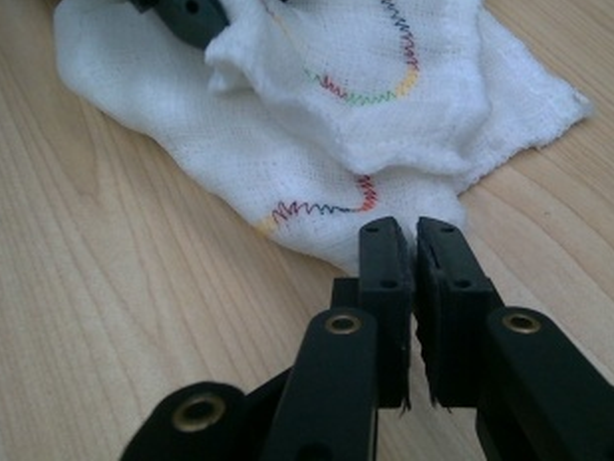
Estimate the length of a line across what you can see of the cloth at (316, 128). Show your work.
True size ≈ 14.2 cm
Edge pixels: (130, 128), (569, 128)
Size in pixels = 569 − 130 = 439 px
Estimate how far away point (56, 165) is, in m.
0.137
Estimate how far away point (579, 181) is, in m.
0.150
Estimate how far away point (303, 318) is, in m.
0.120
